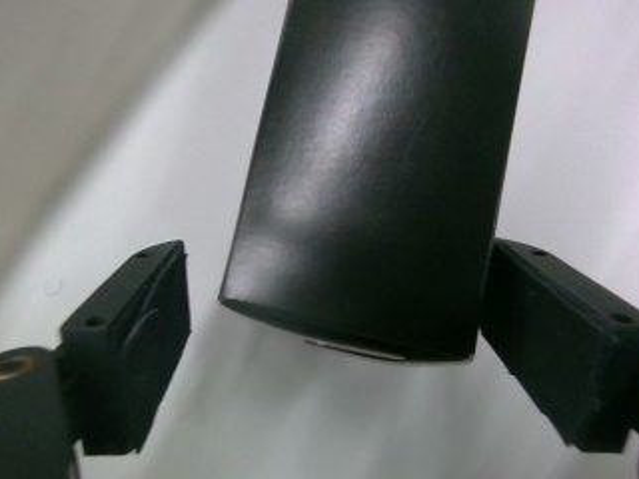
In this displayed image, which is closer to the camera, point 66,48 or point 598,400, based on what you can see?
point 598,400

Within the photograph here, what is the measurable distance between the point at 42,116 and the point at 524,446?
173mm

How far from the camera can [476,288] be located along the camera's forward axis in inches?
3.22

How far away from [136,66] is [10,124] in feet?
0.141

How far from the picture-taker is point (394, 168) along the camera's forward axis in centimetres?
9.8

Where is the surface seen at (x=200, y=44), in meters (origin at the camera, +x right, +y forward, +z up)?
(-0.040, 0.141, 0.065)

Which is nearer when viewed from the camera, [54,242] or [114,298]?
[114,298]

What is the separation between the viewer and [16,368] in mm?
60

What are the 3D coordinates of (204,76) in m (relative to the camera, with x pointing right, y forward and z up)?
(-0.038, 0.141, 0.054)

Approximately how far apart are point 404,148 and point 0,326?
13.5 cm

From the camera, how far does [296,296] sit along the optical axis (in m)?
0.095

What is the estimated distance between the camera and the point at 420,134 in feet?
0.320

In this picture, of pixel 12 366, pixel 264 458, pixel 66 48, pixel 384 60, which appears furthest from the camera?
pixel 264 458

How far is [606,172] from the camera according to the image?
145 mm

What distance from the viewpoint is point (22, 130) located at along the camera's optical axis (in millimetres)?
112

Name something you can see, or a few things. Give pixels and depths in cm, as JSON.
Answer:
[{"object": "black box", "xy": [380, 170], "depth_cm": 9.8}]

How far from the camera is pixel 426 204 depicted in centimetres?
9.7

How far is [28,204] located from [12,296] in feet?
0.101
